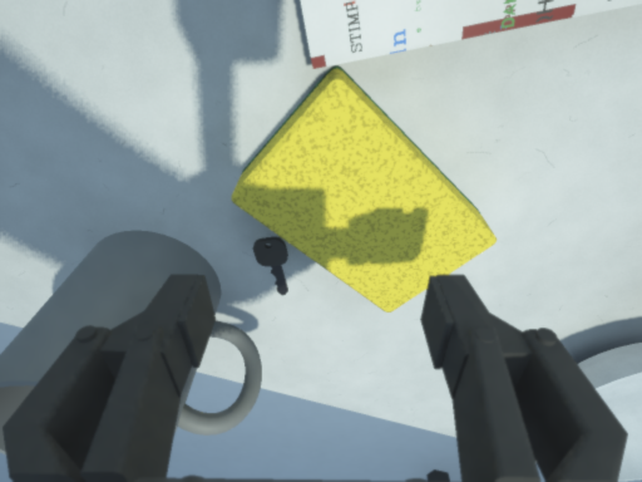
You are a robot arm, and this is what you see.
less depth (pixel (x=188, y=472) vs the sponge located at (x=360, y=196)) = sponge located at (x=360, y=196)
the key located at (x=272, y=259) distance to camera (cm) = 21.5
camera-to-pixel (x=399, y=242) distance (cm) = 17.4
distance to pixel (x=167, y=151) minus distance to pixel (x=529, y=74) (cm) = 2.4
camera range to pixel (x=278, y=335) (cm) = 26.1
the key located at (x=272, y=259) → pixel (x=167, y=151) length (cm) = 8.1
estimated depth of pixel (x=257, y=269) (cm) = 22.4
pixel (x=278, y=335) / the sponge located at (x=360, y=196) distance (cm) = 14.3
